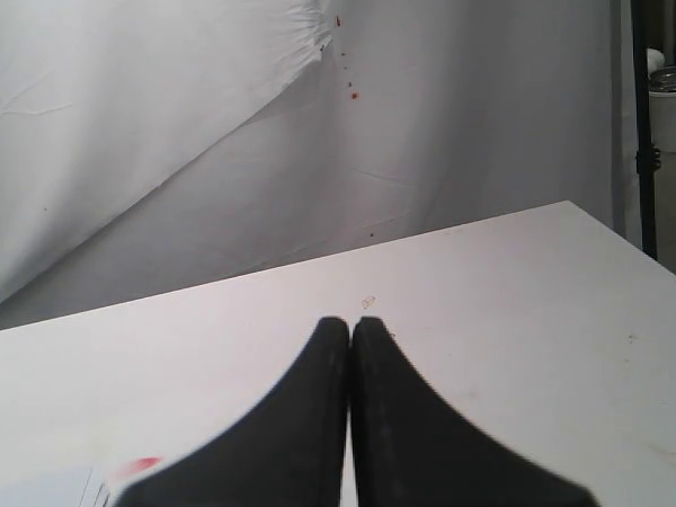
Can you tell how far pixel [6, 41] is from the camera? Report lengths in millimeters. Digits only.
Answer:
787
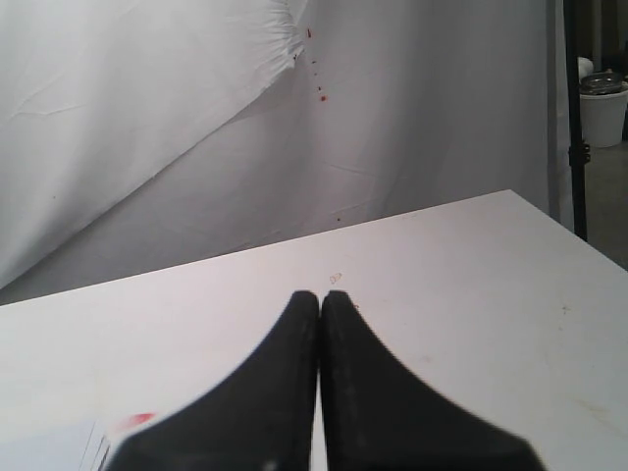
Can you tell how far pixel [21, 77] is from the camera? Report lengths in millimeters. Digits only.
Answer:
808
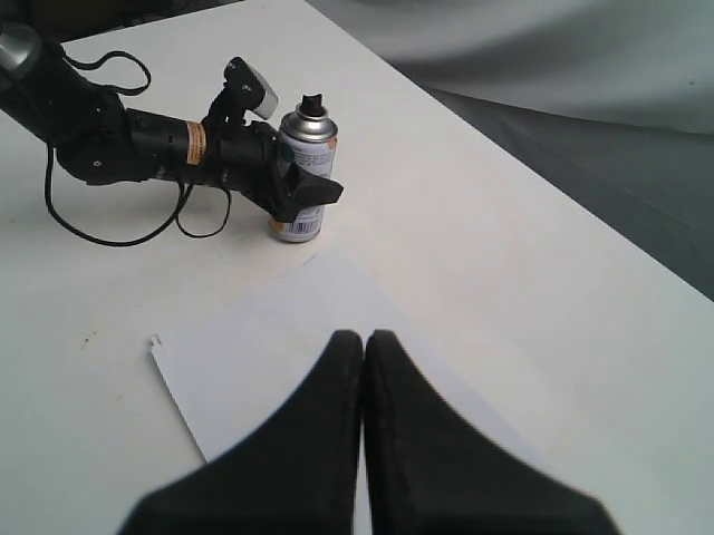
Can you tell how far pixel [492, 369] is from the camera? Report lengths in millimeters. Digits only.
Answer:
523
